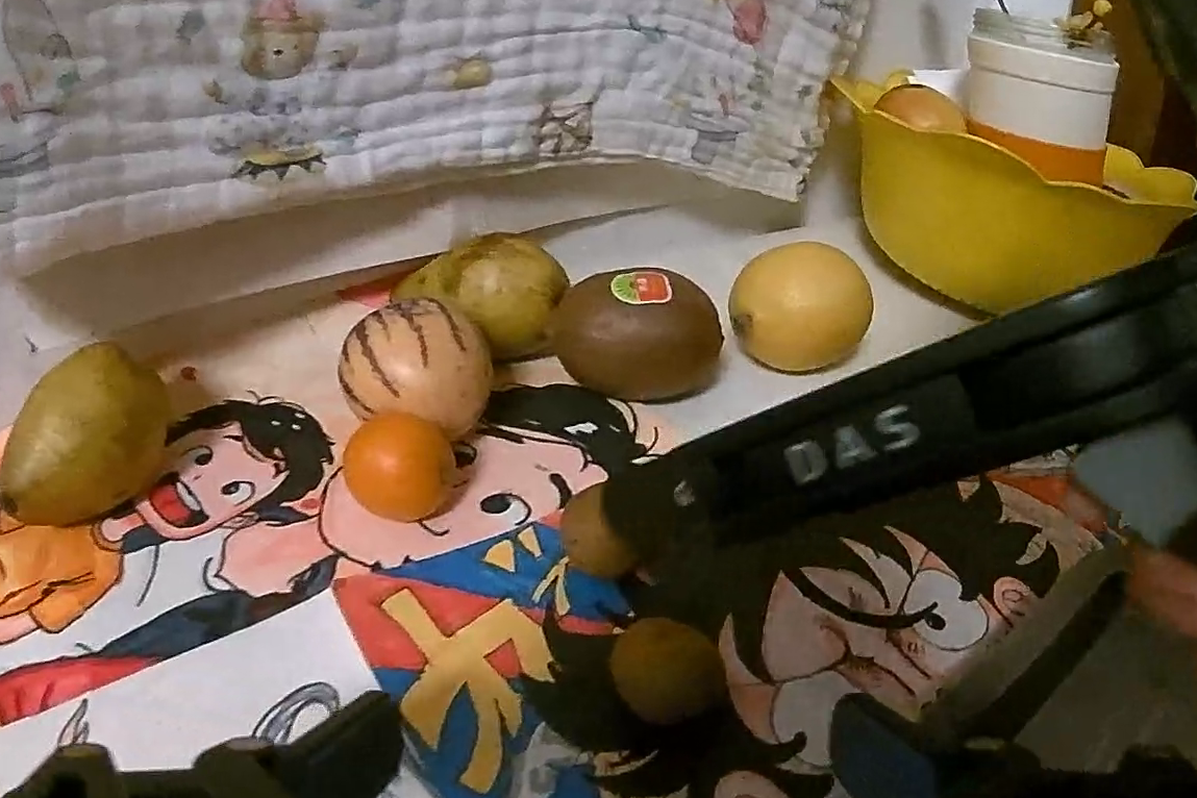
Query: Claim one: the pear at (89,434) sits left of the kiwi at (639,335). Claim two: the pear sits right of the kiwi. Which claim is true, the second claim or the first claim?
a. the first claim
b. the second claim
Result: a.
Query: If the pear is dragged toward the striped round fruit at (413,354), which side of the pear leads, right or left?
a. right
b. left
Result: a.
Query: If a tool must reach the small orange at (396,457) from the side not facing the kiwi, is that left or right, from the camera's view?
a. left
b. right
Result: a.
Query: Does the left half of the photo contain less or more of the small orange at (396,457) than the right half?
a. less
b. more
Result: b.
